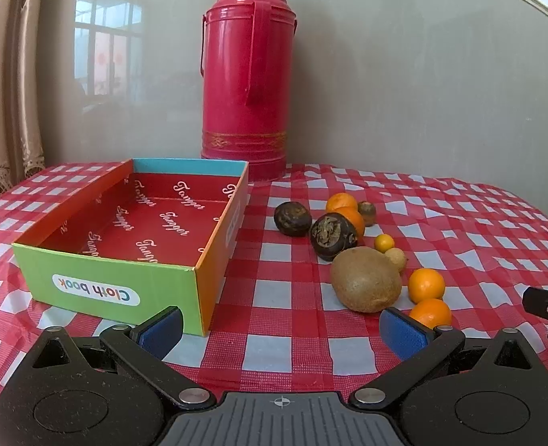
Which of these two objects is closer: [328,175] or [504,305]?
[504,305]

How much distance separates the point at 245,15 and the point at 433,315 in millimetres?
424

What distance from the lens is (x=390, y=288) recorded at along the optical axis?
0.20 m

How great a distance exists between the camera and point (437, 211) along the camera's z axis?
414 mm

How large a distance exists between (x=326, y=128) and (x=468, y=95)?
336mm

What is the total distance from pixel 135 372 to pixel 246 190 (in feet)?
0.97

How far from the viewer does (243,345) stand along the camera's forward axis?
18.3 centimetres

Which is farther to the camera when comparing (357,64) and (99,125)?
(99,125)

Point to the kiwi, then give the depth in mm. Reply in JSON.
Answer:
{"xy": [366, 280], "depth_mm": 202}

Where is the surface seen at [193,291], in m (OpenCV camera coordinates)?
(-0.046, 0.039, 0.165)

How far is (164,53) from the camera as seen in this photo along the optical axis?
0.51 metres

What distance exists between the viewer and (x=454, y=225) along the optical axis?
1.177 feet

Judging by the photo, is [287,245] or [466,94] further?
[466,94]

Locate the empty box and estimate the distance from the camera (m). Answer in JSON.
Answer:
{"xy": [122, 289], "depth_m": 0.169}

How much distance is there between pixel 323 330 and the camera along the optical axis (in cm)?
19.9

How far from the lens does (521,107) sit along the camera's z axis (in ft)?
1.64

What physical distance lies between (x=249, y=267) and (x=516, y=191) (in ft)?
2.42

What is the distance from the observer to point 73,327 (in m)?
0.17

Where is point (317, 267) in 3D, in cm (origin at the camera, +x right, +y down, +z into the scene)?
(4.0, 4.0, 27.1)
